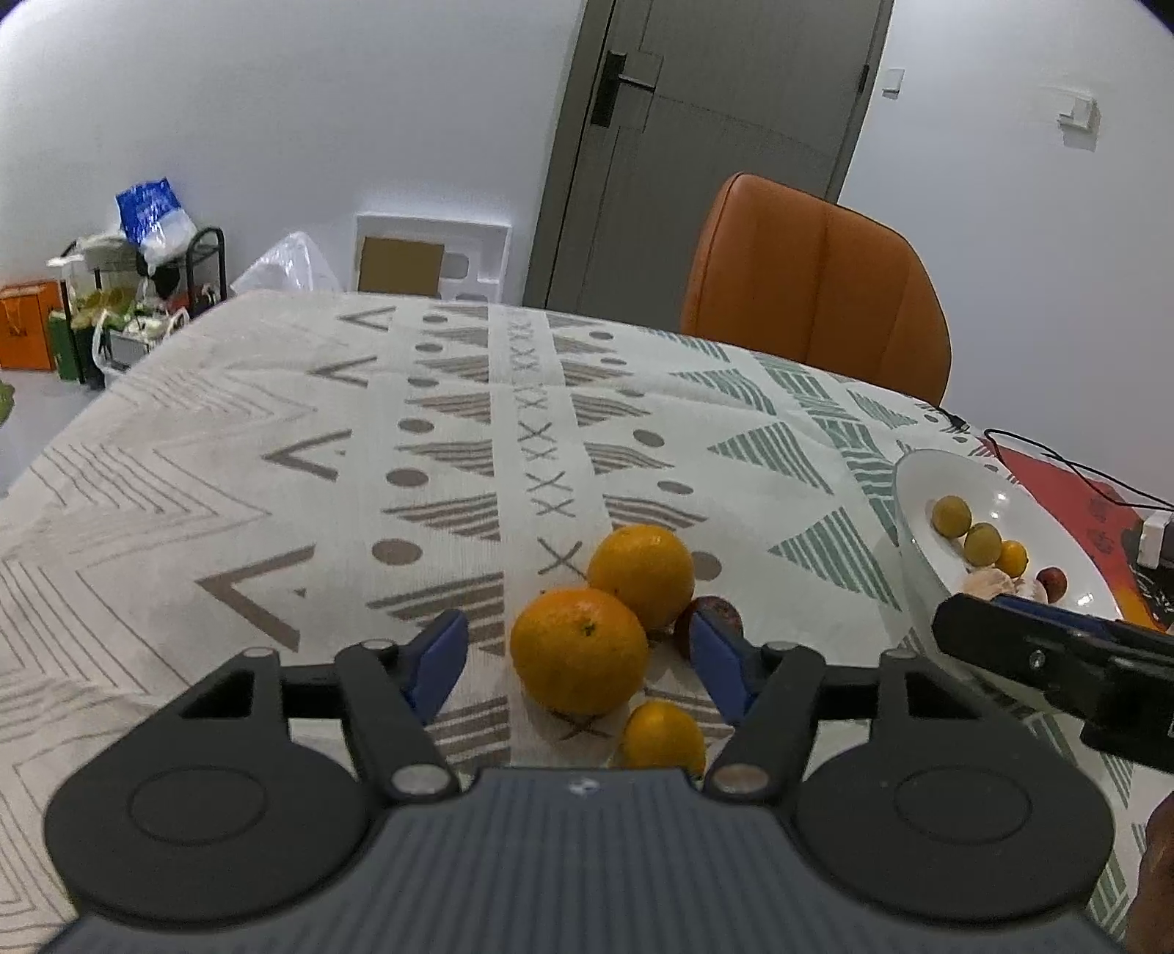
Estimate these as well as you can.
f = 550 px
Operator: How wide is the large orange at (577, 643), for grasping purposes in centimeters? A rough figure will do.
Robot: 4
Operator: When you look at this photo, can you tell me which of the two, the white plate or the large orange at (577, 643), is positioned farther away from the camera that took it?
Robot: white plate
